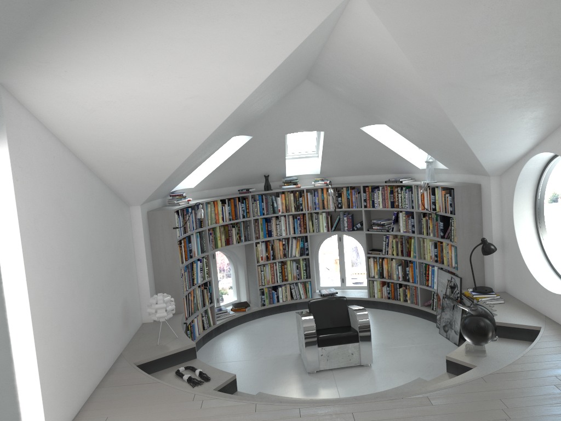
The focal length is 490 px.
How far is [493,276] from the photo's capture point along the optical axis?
20.3 ft

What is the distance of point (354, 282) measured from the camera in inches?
1288

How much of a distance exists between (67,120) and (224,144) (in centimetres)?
327

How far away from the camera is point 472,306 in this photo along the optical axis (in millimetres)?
4808

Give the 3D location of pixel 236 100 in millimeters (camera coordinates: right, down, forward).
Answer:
(-334, -731, 3726)

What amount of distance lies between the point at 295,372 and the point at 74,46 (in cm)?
450

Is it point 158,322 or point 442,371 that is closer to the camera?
point 442,371

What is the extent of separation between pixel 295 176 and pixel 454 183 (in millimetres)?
2634

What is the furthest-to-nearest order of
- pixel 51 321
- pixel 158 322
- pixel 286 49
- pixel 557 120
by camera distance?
pixel 158 322
pixel 557 120
pixel 51 321
pixel 286 49

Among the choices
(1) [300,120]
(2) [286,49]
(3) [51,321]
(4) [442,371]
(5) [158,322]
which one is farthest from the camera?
(1) [300,120]

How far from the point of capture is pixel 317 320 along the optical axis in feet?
20.5

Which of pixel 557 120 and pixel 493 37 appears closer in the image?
pixel 493 37

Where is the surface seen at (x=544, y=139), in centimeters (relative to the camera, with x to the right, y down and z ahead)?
(272, -58, 500)

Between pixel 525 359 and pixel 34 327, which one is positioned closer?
pixel 34 327

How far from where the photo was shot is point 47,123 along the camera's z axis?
3.82 meters

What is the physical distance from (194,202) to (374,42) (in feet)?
13.8

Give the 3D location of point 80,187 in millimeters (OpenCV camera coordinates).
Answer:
(-1834, -80, 4448)

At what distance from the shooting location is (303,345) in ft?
19.6

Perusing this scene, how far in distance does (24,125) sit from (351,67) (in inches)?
107

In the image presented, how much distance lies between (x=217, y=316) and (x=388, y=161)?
11.7 ft

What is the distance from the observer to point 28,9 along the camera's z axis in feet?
8.59

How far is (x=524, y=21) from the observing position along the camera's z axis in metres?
3.08

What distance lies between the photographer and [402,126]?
585cm
